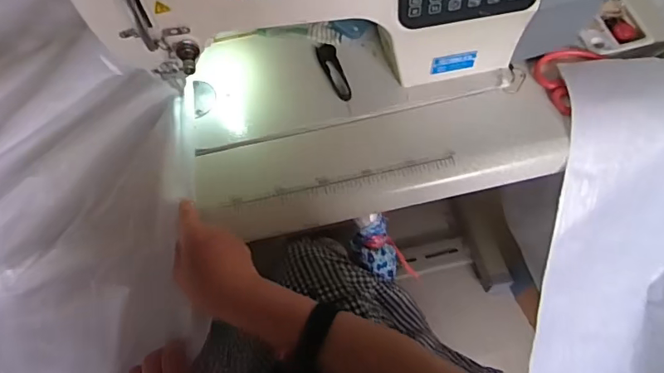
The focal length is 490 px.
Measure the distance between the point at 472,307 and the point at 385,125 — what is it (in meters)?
0.83

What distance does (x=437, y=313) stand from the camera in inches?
50.74

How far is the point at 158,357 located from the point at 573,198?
0.50m

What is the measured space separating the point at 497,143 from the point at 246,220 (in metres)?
0.31

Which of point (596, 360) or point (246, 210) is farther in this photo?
point (596, 360)

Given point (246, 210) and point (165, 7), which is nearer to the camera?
point (165, 7)

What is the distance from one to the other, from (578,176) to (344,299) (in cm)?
33.1

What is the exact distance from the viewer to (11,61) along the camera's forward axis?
0.65 m

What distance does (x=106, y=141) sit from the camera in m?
0.60

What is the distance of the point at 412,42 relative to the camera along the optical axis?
56.1 centimetres

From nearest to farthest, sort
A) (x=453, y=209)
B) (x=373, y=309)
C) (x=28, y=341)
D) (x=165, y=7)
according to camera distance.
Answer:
(x=165, y=7) → (x=28, y=341) → (x=373, y=309) → (x=453, y=209)

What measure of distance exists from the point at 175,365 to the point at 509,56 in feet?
1.74

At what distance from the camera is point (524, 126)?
598mm

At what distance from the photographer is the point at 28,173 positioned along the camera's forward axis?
0.57 metres

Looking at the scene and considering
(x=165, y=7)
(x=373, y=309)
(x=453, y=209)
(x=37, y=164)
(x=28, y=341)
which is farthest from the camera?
(x=453, y=209)

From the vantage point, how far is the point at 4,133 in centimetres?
58.5

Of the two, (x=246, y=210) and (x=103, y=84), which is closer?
(x=246, y=210)

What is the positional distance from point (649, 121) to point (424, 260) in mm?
774

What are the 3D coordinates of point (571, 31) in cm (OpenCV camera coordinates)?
(29.6, -19.1, 60.9)

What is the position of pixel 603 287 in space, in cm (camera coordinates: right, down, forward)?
(37.2, 13.8, 67.5)

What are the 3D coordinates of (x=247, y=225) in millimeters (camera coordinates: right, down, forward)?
(-99, 45, 577)

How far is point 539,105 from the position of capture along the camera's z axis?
60.9 centimetres

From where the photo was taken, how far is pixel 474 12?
0.52 m
